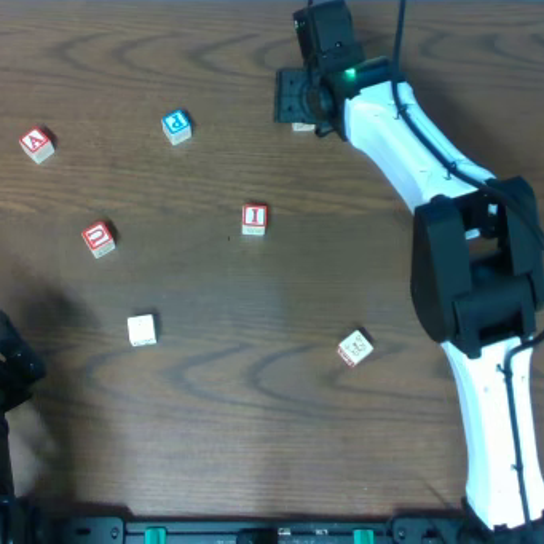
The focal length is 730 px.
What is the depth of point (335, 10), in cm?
76.1
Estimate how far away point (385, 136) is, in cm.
66.2
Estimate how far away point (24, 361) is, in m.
0.741
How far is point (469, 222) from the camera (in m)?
0.601
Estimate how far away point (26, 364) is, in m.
0.745
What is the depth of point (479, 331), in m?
0.601
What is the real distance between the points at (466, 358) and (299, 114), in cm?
41.2
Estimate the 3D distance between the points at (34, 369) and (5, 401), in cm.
4.2
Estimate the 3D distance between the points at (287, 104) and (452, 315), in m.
0.406
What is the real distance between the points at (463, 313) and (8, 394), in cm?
44.9
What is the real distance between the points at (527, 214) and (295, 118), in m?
0.389
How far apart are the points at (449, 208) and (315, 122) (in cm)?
36.5
